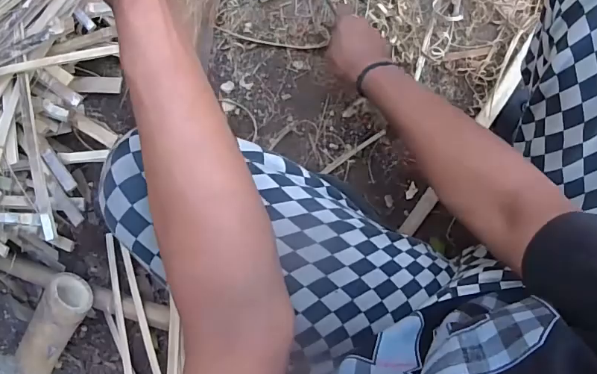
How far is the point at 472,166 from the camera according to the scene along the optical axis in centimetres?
38.5

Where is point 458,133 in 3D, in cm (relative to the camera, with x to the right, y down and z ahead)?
(14.9, -4.9, 40.8)

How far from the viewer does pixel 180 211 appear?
1.033 ft

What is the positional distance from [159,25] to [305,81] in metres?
0.398

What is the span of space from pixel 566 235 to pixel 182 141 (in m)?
0.275

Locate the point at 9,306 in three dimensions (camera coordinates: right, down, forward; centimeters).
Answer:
(-61.3, 26.3, 81.0)

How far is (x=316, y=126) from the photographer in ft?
2.267

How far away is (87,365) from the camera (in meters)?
0.768

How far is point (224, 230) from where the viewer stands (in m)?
0.313

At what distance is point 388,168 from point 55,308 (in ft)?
1.872

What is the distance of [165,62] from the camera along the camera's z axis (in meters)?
0.305

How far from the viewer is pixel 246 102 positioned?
27.81 inches

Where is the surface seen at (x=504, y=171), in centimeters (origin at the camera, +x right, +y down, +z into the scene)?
(17.2, -1.1, 35.8)

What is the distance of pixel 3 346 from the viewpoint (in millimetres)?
804

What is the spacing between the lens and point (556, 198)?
0.314 m
